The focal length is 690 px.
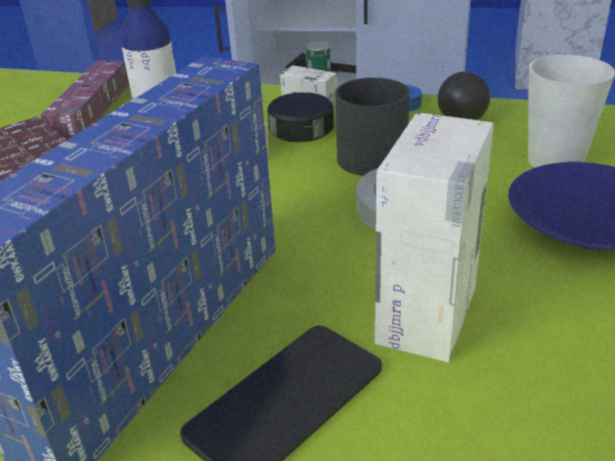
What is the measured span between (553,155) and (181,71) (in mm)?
429

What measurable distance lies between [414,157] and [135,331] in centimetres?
23.2

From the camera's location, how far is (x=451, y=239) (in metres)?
0.481

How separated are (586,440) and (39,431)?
0.361 meters

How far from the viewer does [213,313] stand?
23.27 inches

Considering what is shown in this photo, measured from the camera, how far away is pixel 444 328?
1.728 feet

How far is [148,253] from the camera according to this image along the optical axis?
1.597ft

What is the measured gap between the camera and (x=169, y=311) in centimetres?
52.8

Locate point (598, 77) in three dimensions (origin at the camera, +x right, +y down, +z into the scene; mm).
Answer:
(322, -169, 759)

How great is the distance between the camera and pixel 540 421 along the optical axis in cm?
49.2

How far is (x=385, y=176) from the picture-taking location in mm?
474

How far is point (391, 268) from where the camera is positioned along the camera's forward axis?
0.515m

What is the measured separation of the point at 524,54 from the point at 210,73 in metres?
2.075

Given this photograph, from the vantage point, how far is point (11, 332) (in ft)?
1.265

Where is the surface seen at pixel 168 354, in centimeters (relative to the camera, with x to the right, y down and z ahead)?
(-10.7, 9.6, 53.9)

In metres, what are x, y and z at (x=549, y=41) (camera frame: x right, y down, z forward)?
(0.825, -0.647, 2.349)

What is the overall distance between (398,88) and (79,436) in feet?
1.710

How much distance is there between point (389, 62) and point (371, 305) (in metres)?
1.502
